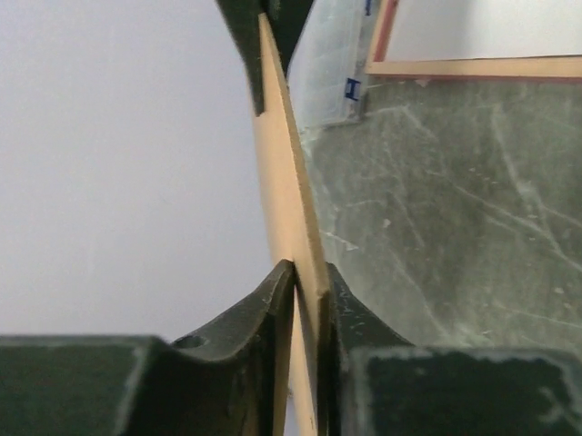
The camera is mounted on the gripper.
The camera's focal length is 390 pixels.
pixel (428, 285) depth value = 42.8 centimetres
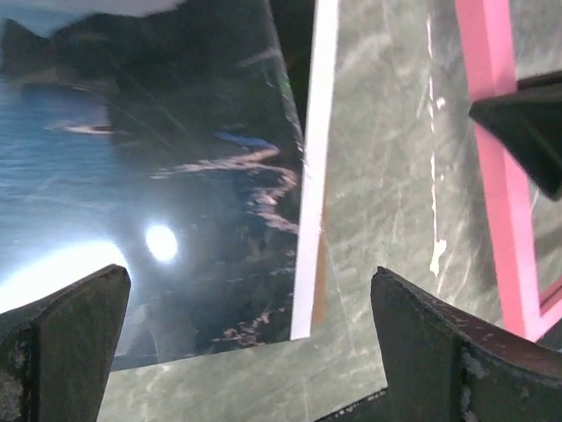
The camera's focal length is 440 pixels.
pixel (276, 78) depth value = 28.0 centimetres
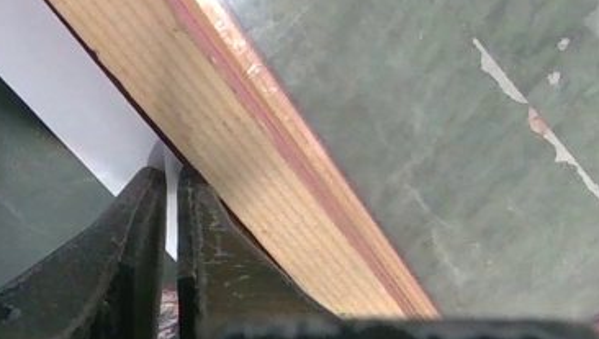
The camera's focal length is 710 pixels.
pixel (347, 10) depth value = 14.1 centimetres
